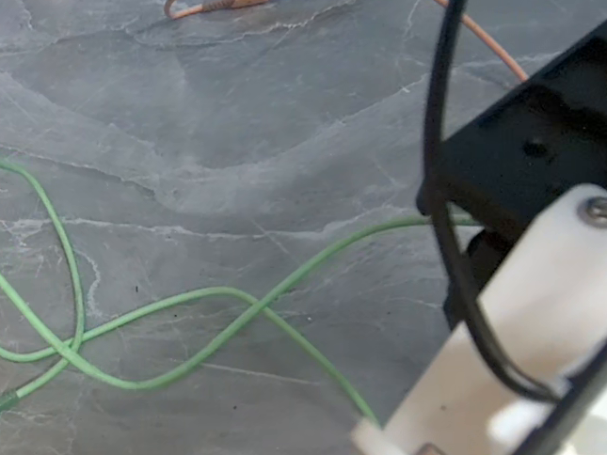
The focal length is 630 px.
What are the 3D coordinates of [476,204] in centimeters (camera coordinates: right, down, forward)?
(3.1, -0.3, 15.0)

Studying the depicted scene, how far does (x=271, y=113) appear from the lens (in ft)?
1.268

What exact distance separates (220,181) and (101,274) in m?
0.082

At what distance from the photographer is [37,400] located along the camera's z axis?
252 mm

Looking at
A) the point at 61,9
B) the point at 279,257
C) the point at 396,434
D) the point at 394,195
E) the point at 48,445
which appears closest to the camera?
the point at 396,434

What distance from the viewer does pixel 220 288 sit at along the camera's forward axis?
298 millimetres

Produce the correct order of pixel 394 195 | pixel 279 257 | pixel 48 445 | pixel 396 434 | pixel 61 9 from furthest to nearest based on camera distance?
1. pixel 61 9
2. pixel 394 195
3. pixel 279 257
4. pixel 48 445
5. pixel 396 434

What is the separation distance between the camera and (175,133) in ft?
1.213

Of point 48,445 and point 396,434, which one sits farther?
point 48,445

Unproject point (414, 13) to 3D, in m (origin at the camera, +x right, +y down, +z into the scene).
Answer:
(0.055, -0.115, 0.452)

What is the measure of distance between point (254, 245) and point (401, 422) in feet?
0.704

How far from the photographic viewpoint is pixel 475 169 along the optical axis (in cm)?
15.2

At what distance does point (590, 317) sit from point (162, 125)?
11.32 inches

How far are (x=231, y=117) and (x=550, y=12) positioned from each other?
7.44 inches

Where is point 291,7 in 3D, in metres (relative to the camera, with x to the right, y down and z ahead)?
(-0.014, -0.128, 0.452)

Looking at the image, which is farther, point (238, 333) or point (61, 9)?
point (61, 9)

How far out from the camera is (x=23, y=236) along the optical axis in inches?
12.19

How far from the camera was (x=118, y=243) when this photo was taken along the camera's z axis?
31.5 cm

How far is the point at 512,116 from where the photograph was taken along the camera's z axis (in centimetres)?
16.3

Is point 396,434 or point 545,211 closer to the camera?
point 396,434

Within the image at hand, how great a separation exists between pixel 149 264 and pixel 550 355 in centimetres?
21.9

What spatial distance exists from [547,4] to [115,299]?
30.5 cm

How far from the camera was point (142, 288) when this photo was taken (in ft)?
0.981
